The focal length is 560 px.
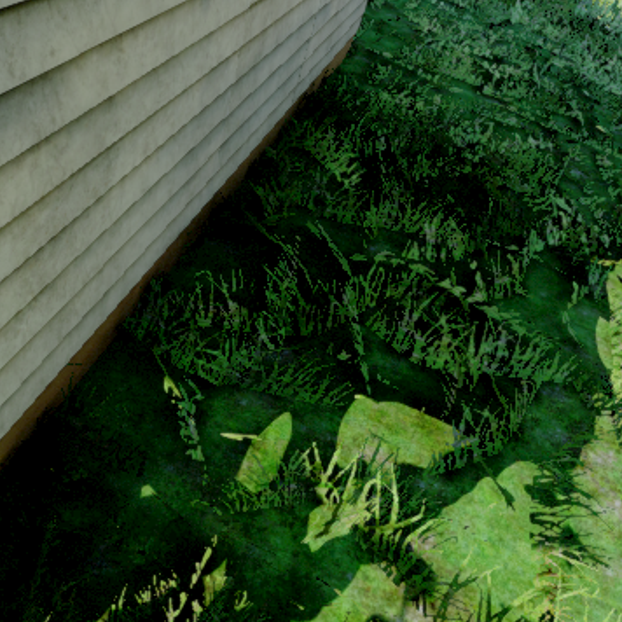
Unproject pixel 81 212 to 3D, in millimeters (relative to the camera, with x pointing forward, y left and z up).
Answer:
(2476, 1045, 451)

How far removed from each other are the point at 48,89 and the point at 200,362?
202cm

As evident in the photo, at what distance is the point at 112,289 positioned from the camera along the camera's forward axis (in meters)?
3.29

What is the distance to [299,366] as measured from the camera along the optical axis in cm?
406

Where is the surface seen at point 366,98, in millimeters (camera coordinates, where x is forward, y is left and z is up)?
(7381, -725, 2857)

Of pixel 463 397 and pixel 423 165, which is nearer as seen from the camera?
pixel 463 397

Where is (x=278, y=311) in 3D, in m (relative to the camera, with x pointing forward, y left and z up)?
(4.18, 0.25, 0.00)

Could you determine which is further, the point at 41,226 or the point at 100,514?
the point at 100,514

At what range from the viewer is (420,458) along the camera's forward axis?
3.84 metres

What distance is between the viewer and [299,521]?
130 inches

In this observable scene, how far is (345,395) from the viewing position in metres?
4.00

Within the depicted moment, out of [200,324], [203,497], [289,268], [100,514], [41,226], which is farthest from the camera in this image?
[289,268]

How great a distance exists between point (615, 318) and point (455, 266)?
1.62 m

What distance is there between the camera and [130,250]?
3274 millimetres

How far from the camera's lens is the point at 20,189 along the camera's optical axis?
6.48ft

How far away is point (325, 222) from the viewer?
17.4 ft

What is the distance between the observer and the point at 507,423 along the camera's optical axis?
408cm

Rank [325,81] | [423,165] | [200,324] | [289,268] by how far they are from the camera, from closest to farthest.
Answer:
1. [200,324]
2. [289,268]
3. [423,165]
4. [325,81]

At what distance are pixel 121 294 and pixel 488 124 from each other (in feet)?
20.8

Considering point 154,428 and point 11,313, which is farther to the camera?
point 154,428

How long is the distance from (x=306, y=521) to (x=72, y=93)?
2560 millimetres

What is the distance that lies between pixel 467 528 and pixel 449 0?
11715mm

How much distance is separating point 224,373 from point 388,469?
1216 mm
